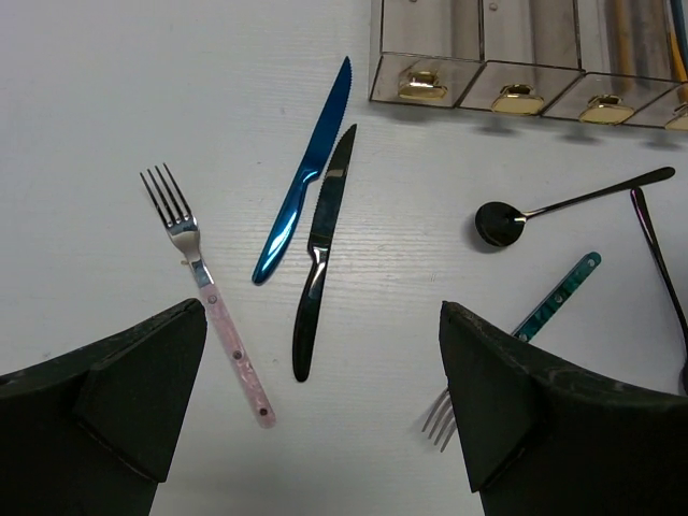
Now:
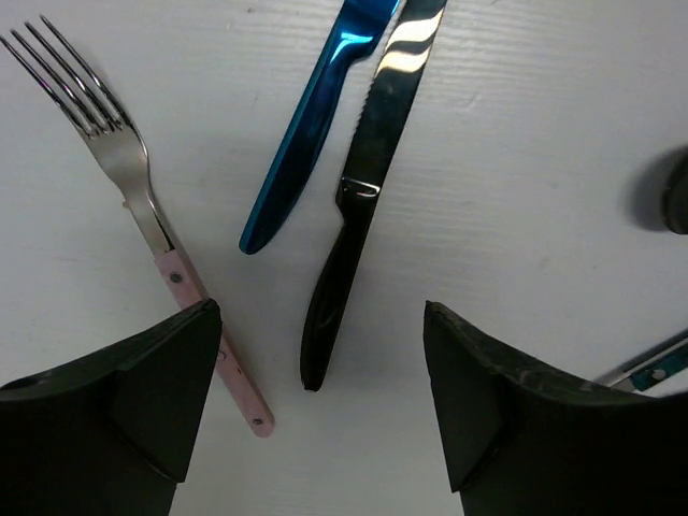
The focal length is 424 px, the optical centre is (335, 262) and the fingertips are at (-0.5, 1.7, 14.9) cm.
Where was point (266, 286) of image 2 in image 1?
[267, 307]
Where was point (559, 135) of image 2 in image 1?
[420, 208]
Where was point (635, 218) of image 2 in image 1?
[474, 246]
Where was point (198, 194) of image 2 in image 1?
[227, 254]
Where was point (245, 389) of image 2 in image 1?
[254, 386]
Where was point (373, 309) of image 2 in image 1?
[336, 319]
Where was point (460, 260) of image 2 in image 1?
[384, 282]
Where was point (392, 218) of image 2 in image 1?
[340, 259]
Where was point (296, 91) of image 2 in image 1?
[281, 197]
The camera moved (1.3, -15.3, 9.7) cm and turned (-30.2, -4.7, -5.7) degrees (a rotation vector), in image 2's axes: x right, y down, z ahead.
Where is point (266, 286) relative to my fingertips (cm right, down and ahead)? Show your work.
Same point in image 1: (267, 307)
Lens distortion: small
Corrected for the turn = (267, 307) rotated by (30.2, 4.7, 5.7) degrees = (306, 67)
Parallax in y = 67 - 286 = -219 px
Pixels from centre = 67 - 262 = -195 px
Depth = (focal length × move down - pixels from centre × move ahead) / parallax = (424 × (-15.3) - (-195) × 9.7) / (-219) = (-6487.2 - (-1891.5)) / (-219) = -4595.7 / (-219) = 21.0 cm
Right of the camera = (x - centre x) × depth / focal length = (266 - 335) × 21.0 / 424 = -3.4 cm
Down from the camera = (y - centre y) × depth / focal length = (286 - 262) × 21.0 / 424 = 1.2 cm
From the fingertips = (right, down, depth) - fingertips = (-3.4, 1.2, 21.0) - (-0.5, 1.7, 14.9) = (-2.9, -0.5, 6.1) cm
Between the fingers? no
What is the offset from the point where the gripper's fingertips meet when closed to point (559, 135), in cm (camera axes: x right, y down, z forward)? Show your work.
Same point in image 1: (420, 208)
Lens distortion: small
Corrected for the turn = (420, 208) rotated by (30.2, 4.7, 5.7) degrees = (503, -53)
Parallax in y = -53 - 135 = -188 px
Pixels from centre = -53 - 262 = -315 px
Depth = (focal length × move down - pixels from centre × move ahead) / parallax = (424 × (-15.3) - (-315) × 9.7) / (-188) = (-6487.2 - (-3055.5)) / (-188) = -3431.7 / (-188) = 18.3 cm
Right of the camera = (x - centre x) × depth / focal length = (559 - 335) × 18.3 / 424 = 9.7 cm
Down from the camera = (y - centre y) × depth / focal length = (135 - 262) × 18.3 / 424 = -5.5 cm
From the fingertips = (right, down, depth) - fingertips = (9.7, -5.5, 18.3) - (-0.5, 1.7, 14.9) = (10.2, -7.2, 3.4) cm
Between the fingers? no
